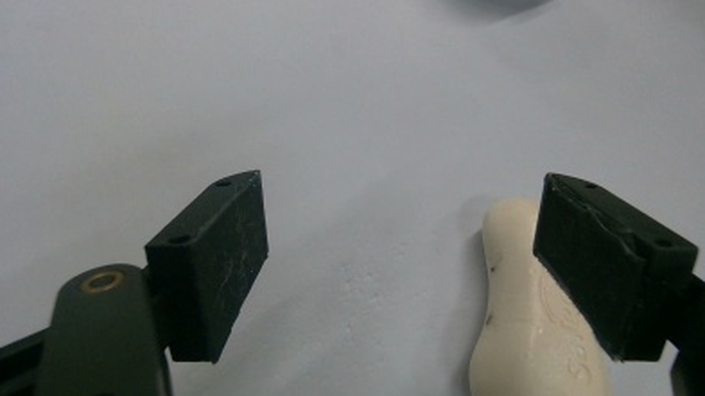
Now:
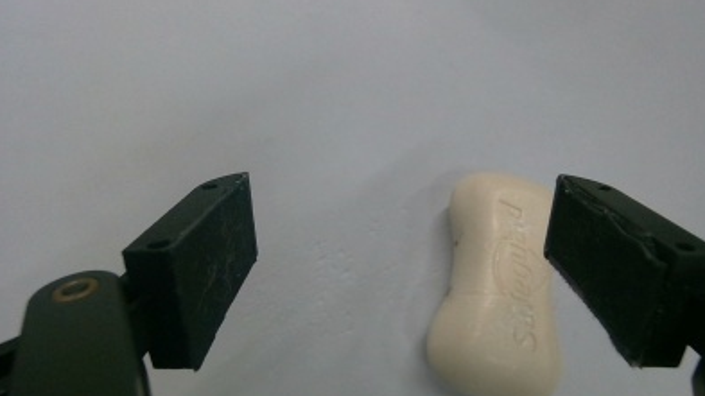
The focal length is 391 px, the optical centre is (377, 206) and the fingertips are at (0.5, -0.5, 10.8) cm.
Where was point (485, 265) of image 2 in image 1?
[532, 292]
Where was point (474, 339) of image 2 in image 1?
[527, 371]
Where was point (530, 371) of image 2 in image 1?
out of view
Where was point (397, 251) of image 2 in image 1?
[427, 277]
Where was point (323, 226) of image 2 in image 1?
[348, 247]
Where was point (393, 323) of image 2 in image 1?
[427, 354]
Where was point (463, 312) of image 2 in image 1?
[511, 342]
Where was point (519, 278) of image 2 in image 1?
[567, 306]
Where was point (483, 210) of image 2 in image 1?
[524, 235]
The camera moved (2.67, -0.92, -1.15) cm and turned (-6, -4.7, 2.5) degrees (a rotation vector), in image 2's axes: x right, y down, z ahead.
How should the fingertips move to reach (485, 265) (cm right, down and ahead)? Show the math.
In image 1: (532, 292)
Lens distortion: small
Corrected for the turn = (532, 292) rotated by (6, 4.7, -2.5) degrees = (570, 245)
Parallax in x = 570 - 485 = 85 px
Pixels from centre = 570 - 377 = 193 px
Depth = (focal length * move right - pixels from centre * move ahead) / parallax = (391 * 2.67 - 193 * (-1.15)) / 85 = (1043.97 - (-221.95)) / 85 = 1265.92 / 85 = 14.9 cm
Right of the camera = (x - centre x) * depth / focal length = (485 - 377) * 14.9 / 391 = 4.1 cm
Down from the camera = (y - centre y) * depth / focal length = (265 - 206) * 14.9 / 391 = 2.2 cm
Offset = (right, down, depth) - fingertips = (4.1, 2.2, 14.9) - (0.5, -0.5, 10.8) = (3.6, 2.7, 4.1) cm
Between the fingers? no
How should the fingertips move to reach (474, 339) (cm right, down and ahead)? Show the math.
In image 1: (527, 371)
Lens distortion: small
Corrected for the turn = (527, 371) rotated by (6, 4.7, -2.5) degrees = (565, 322)
Parallax in x = 565 - 474 = 91 px
Pixels from centre = 565 - 377 = 188 px
Depth = (focal length * move right - pixels from centre * move ahead) / parallax = (391 * 2.67 - 188 * (-1.15)) / 91 = (1043.97 - (-216.2)) / 91 = 1260.17 / 91 = 13.8 cm
Right of the camera = (x - centre x) * depth / focal length = (474 - 377) * 13.8 / 391 = 3.4 cm
Down from the camera = (y - centre y) * depth / focal length = (339 - 206) * 13.8 / 391 = 4.7 cm
Offset = (right, down, depth) - fingertips = (3.4, 4.7, 13.8) - (0.5, -0.5, 10.8) = (2.9, 5.2, 3.0) cm
Between the fingers? no
